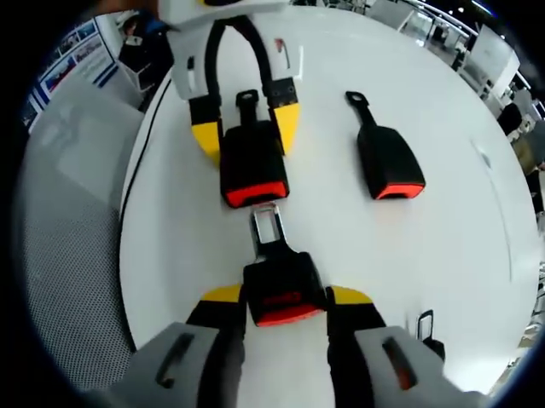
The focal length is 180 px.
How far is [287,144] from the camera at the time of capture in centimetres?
15.0

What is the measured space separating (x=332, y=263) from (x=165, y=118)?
0.926 feet

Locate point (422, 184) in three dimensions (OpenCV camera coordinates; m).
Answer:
(0.127, -0.018, 0.113)

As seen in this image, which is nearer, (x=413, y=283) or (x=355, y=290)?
(x=355, y=290)

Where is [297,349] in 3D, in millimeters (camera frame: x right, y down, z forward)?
(18, 113, 105)

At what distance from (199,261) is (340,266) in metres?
0.115

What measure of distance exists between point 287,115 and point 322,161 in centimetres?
5.5

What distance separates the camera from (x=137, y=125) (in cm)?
22.2

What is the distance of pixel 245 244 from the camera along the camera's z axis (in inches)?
5.49

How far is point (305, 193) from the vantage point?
5.91 inches

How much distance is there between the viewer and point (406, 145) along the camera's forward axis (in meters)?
0.129

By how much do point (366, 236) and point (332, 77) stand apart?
0.234m

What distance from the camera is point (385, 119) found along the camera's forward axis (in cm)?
17.7

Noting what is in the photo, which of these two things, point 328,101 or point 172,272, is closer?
point 172,272

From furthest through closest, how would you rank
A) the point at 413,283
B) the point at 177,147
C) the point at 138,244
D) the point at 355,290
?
the point at 177,147, the point at 138,244, the point at 413,283, the point at 355,290

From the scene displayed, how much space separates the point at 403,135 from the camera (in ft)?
0.549

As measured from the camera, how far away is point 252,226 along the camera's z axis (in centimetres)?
14.4

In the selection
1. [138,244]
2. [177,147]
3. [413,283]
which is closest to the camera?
[413,283]

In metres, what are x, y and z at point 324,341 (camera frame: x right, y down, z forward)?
(0.039, 0.108, 0.106)

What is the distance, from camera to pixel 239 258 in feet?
0.446

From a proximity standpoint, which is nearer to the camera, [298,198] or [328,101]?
[298,198]

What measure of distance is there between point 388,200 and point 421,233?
0.050 m

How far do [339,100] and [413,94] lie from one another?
0.181 m
